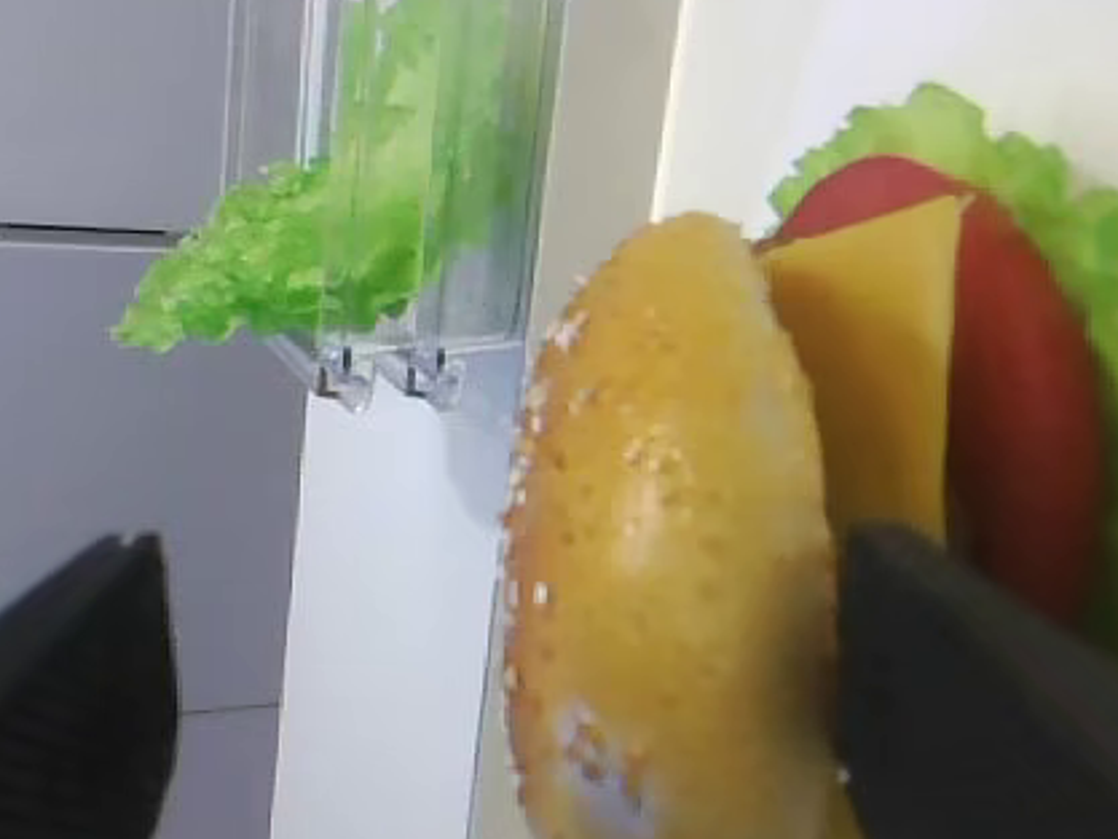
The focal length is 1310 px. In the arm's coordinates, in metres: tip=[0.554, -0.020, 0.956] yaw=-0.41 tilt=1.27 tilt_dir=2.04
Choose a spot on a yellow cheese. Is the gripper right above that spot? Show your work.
Yellow cheese: pixel (883, 363)
Going straight down, the gripper lands at: (557, 674)
Error right in the picture ≈ -0.011 m (measured in the arm's xy plane; from this camera angle, the point appears right of the landing spot)
Error up in the picture ≈ 0.039 m
Picture right, in the arm's axes = (cos(yaw), sin(yaw)) = (cos(-0.41), sin(-0.41)) = (0.917, -0.399)
Picture up, in the arm's axes = (-sin(yaw), cos(yaw)) = (0.399, 0.917)
Move = error right · picture right + error up · picture up = -0.011 · (0.917, -0.399) + 0.039 · (0.399, 0.917) = (0.005, 0.040) m
New position = tip + move = (0.554, -0.020) + (0.005, 0.040) = (0.559, 0.020) m
Distance to move = √(0.005² + 0.040²) = 0.040 m
Lined up (within 0.02 m)? 0.040 ≥ 0.02, so no
